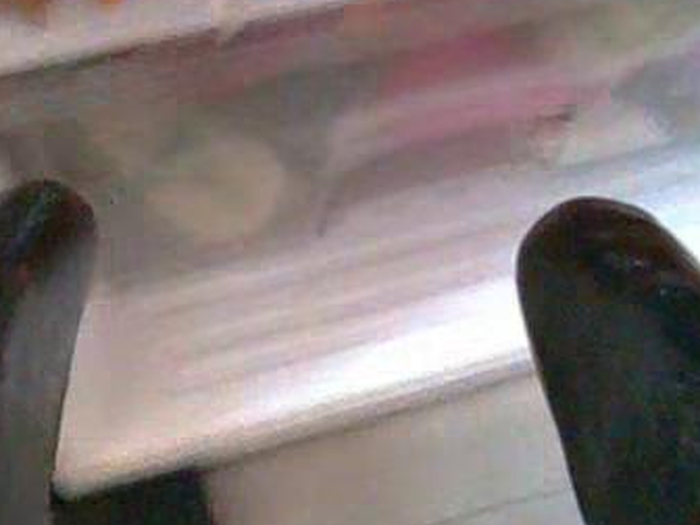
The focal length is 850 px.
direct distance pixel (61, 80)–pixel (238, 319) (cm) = 23
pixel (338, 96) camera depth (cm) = 44
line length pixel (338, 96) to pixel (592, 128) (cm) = 18
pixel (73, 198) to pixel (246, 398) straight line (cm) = 43
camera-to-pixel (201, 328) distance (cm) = 53
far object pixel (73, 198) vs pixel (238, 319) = pixel (238, 319)
